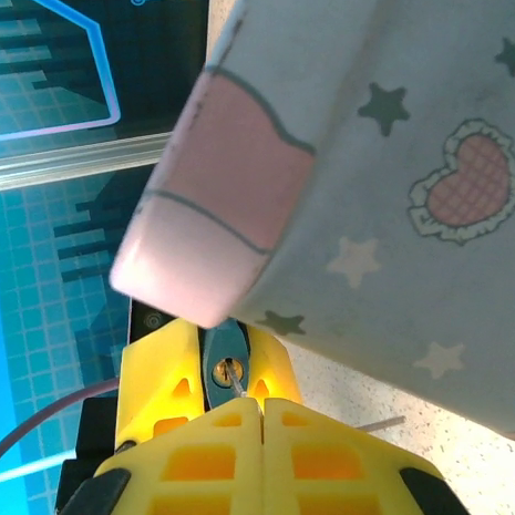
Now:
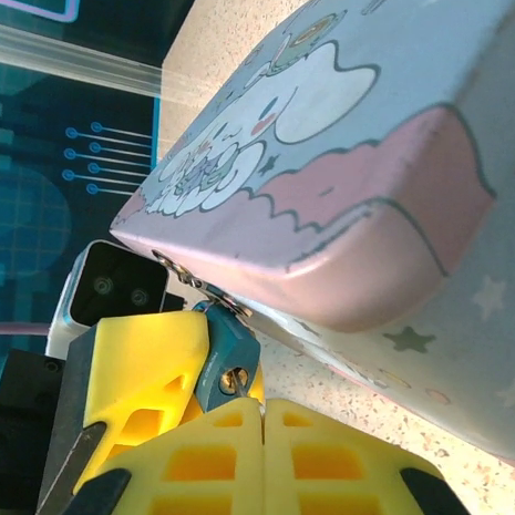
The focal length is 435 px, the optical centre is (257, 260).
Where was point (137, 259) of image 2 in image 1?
hidden
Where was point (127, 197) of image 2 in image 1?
hidden
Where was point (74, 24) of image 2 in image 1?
[121, 122]
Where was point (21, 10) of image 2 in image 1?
[79, 129]
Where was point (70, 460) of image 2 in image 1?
hidden
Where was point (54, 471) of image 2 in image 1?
hidden
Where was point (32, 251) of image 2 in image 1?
hidden
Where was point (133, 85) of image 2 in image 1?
hidden
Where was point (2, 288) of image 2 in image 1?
hidden
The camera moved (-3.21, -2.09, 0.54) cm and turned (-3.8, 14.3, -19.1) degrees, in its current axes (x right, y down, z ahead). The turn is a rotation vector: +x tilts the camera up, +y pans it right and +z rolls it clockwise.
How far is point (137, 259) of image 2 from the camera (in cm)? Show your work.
Match in image 1: hidden, so can't triangulate
Depth ≈ 21.0 cm
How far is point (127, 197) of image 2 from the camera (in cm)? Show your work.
Match in image 1: hidden, so can't triangulate
Depth ≈ 76.2 cm
